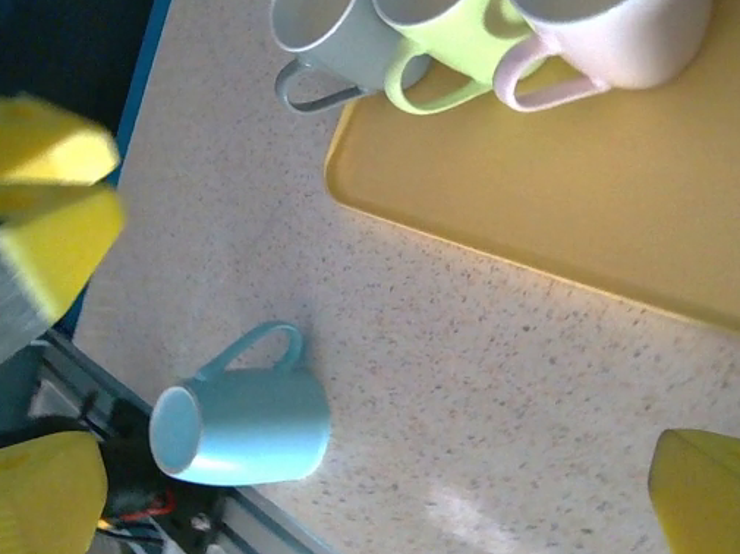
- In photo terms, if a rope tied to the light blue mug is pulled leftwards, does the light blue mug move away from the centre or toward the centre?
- Away from the centre.
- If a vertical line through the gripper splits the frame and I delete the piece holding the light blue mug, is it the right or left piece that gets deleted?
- Left.
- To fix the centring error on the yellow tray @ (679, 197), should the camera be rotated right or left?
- Right.
